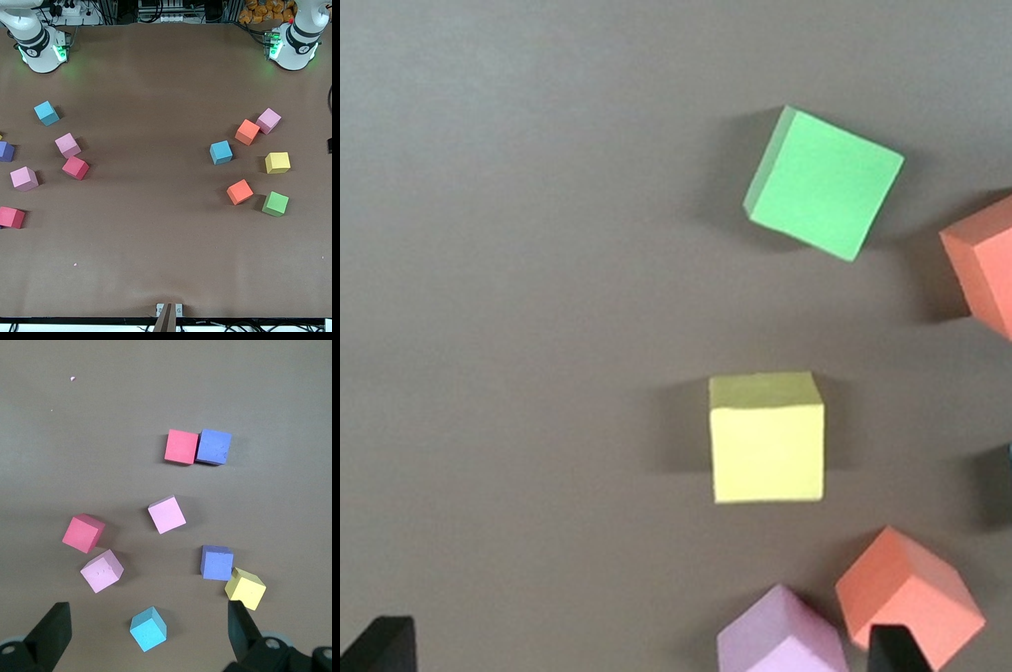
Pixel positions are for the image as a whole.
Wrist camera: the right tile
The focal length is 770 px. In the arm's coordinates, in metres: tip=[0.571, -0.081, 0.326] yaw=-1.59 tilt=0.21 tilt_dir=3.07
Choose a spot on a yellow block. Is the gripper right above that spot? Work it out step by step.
Yellow block: pixel (764, 437)
Spot straight below the gripper: (679, 319)
Error right in the image ~ 0.049 m
Error up in the image ~ -0.056 m
Image right, in the arm's axes = (cos(yaw), sin(yaw)) = (cos(-1.59), sin(-1.59)) = (-0.019, -1.000)
Image up, in the arm's axes = (-sin(yaw), cos(yaw)) = (1.000, -0.019)
Move = error right * image right + error up * image up = 0.049 * (-0.019, -1.000) + (-0.056) * (1.000, -0.019) = (-0.057, -0.048) m
New position = tip + move = (0.571, -0.081) + (-0.057, -0.048) = (0.514, -0.129) m
Distance to move = sqrt((-0.057)**2 + (-0.048)**2) = 0.075 m
Lined up (within 0.02 m)? 0.075 >= 0.02, so no
